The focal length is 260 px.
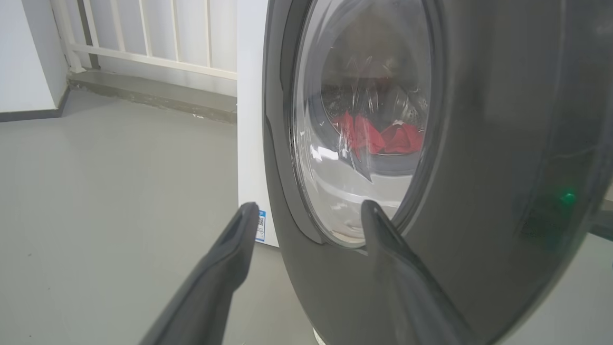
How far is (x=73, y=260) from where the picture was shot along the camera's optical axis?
0.597 metres

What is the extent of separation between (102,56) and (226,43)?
0.850 metres

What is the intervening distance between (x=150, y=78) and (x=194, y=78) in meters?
0.294

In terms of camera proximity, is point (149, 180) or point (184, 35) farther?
point (184, 35)

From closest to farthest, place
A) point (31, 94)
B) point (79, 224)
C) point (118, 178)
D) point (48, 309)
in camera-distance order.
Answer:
point (48, 309) < point (79, 224) < point (118, 178) < point (31, 94)

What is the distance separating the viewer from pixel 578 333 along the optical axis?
59.5 centimetres

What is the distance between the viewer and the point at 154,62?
1.345 m

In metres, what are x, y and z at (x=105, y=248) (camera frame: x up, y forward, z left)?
(-0.197, 0.644, 0.523)

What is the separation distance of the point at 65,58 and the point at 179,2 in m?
0.823

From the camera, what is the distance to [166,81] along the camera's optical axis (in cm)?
147.0

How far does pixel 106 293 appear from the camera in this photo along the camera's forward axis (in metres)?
0.543

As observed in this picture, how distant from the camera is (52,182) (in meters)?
0.842

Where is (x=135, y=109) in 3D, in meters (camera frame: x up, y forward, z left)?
(0.358, 1.465, 0.972)

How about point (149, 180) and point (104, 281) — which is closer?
point (104, 281)

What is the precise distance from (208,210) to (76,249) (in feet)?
1.113

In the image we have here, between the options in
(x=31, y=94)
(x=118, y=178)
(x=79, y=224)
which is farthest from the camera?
(x=31, y=94)

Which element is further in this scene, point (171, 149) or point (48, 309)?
point (171, 149)

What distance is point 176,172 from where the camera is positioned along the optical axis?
989mm

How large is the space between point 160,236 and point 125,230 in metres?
0.102

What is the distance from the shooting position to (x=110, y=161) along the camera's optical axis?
0.994 meters

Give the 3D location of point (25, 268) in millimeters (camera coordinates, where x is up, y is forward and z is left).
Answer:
(-224, 559, 660)

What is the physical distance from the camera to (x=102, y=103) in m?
1.491

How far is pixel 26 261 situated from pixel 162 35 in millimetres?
1121
